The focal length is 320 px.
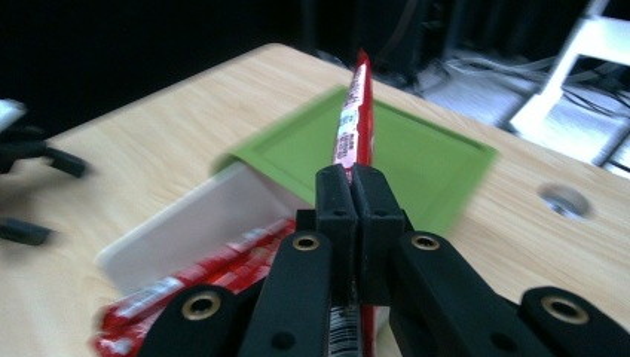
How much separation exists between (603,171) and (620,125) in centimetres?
135.3

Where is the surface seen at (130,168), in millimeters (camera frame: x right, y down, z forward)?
(-226, -11, 395)

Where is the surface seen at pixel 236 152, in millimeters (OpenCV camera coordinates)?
(-52, -17, 217)

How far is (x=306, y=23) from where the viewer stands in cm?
116.1

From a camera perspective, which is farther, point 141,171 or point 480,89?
point 480,89

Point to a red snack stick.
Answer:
(355, 112)

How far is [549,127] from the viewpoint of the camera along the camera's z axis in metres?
1.340

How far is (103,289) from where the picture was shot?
28.6 cm

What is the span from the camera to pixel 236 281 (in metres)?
0.213

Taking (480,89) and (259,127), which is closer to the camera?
(259,127)

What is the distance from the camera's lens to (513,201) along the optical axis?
35.0 cm

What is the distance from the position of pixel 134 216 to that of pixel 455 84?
1625 mm

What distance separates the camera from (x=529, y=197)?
35.4 cm

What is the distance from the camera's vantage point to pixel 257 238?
9.62 inches

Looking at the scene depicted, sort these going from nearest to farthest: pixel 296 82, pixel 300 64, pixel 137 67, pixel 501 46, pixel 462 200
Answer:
1. pixel 462 200
2. pixel 296 82
3. pixel 300 64
4. pixel 137 67
5. pixel 501 46

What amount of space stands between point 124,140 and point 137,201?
0.123 metres

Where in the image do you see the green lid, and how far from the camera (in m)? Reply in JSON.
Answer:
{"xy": [415, 159], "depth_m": 0.218}

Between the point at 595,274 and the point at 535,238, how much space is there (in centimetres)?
5.2

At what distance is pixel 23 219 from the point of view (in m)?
0.342
